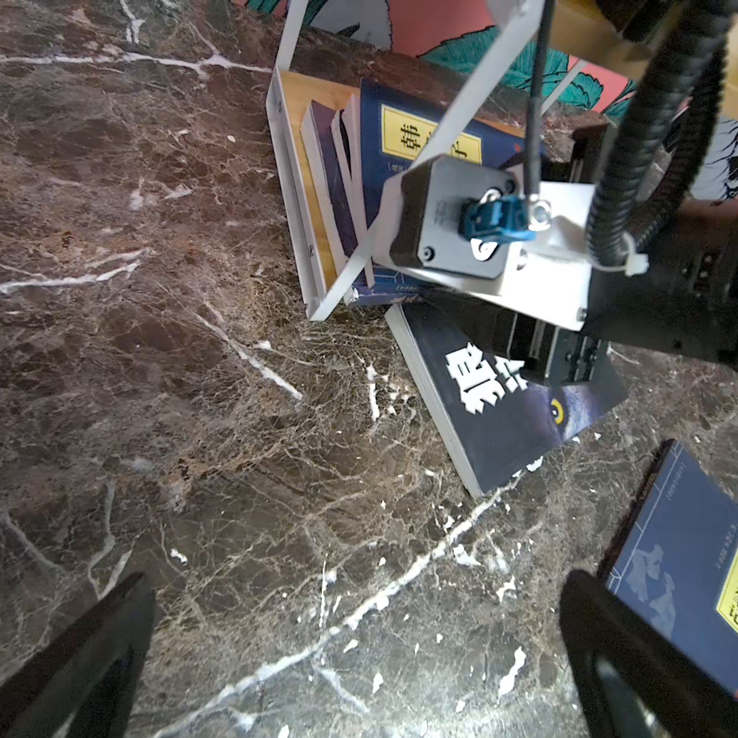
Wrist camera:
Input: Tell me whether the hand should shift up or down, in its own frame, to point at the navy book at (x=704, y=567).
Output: down
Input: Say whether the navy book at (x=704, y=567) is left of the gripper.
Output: No
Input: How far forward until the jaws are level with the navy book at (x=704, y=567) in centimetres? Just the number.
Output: 16.8
